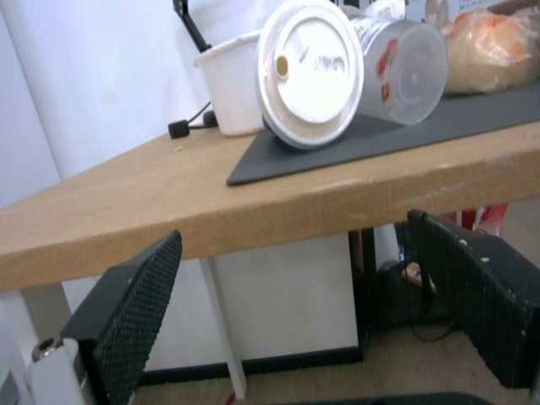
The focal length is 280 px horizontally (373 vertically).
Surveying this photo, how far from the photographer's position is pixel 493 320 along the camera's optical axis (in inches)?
2.95

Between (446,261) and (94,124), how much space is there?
3.295 feet

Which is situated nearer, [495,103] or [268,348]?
[495,103]

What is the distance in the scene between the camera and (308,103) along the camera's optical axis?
0.208 meters

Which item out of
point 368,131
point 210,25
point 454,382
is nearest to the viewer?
point 368,131

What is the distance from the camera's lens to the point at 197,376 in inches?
43.27

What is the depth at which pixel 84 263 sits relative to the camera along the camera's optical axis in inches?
7.45

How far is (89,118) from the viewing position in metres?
0.855

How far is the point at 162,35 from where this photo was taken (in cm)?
76.5

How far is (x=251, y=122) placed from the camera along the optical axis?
0.371 metres

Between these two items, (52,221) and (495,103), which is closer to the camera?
(495,103)

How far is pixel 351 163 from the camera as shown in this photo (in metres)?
0.183

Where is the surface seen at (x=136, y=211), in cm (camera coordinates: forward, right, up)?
(21.1, -10.4, -0.1)

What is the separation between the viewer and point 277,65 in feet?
0.662

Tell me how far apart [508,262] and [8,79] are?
1128 mm

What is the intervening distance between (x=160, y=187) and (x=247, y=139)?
13.6 centimetres

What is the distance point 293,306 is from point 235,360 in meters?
0.256

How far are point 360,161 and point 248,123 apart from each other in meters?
0.219

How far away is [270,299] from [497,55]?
2.722ft

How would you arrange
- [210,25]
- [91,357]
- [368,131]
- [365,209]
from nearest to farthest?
1. [91,357]
2. [365,209]
3. [368,131]
4. [210,25]

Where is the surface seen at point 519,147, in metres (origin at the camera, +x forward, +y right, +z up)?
(0.140, 0.129, 0.024)

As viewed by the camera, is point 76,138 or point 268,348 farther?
point 268,348

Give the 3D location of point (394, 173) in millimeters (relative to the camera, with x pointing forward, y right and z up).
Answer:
(151, 68, 15)
